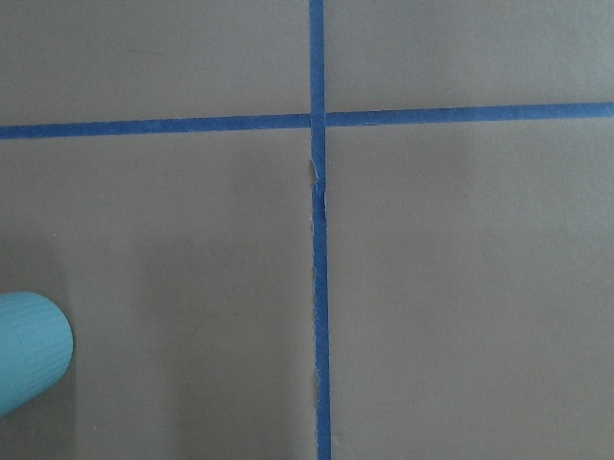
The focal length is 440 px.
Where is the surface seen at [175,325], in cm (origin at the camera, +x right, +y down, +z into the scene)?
(-9.8, 7.1, 32.7)

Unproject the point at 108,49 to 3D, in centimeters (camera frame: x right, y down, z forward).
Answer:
(-14.8, -13.3, 32.9)

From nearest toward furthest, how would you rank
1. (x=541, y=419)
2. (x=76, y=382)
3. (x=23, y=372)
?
(x=23, y=372)
(x=541, y=419)
(x=76, y=382)

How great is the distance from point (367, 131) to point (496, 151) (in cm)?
9.1

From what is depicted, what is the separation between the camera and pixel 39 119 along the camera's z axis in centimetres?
33.3

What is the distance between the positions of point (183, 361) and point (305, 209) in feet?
0.471

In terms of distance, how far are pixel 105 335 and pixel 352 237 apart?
0.649ft

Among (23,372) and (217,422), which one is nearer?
(23,372)

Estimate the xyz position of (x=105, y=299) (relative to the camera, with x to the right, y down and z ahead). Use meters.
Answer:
(-0.151, 0.053, 0.330)

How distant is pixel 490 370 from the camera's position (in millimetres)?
312

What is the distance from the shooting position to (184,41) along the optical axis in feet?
1.068

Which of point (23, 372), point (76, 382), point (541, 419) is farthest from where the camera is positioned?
point (76, 382)

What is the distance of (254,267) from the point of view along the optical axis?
32.3 cm

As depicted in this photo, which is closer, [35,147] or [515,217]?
[515,217]

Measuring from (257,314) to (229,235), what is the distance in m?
0.061

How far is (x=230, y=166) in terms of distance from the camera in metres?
0.323

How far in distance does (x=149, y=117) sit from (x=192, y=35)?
6.8 cm

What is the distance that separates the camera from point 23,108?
1.094 feet

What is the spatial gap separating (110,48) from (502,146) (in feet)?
0.962

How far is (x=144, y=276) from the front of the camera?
0.328 m

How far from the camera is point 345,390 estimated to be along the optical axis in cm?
31.8

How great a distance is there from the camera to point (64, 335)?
1.047 feet

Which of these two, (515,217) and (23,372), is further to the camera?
(515,217)
